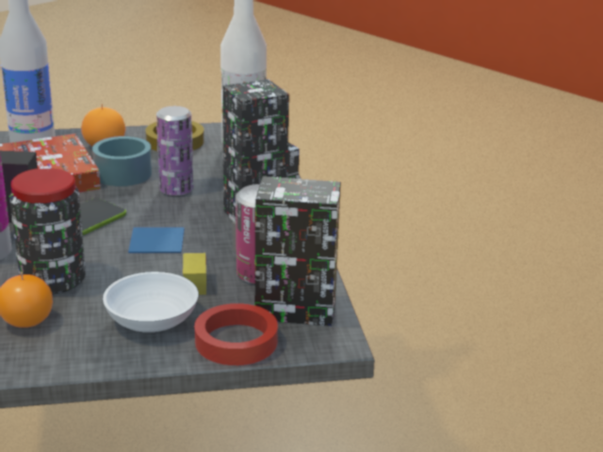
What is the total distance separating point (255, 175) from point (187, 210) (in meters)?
0.145

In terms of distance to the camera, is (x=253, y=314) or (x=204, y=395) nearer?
(x=253, y=314)

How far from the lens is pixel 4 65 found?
1679 mm

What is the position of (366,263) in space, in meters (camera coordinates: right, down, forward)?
(0.169, 0.097, 2.691)

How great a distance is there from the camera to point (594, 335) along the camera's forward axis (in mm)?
2408

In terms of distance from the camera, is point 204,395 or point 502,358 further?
point 502,358

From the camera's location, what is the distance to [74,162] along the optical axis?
1.639m

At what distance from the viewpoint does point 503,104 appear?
12.363 ft

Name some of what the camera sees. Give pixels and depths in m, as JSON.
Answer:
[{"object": "box", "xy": [252, 137], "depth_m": 1.456}, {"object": "jar", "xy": [48, 228], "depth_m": 1.294}]

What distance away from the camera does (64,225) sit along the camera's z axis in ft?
4.275

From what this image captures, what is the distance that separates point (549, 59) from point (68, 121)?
1.807m

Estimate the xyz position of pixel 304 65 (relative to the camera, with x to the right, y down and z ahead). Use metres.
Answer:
(0.013, -0.643, 4.116)

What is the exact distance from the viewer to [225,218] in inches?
60.96

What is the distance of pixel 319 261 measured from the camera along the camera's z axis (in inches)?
49.20

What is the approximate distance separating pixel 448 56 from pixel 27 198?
3.186 m

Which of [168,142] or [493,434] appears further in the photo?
[493,434]

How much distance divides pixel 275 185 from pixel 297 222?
0.188 ft

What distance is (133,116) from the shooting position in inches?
140.94
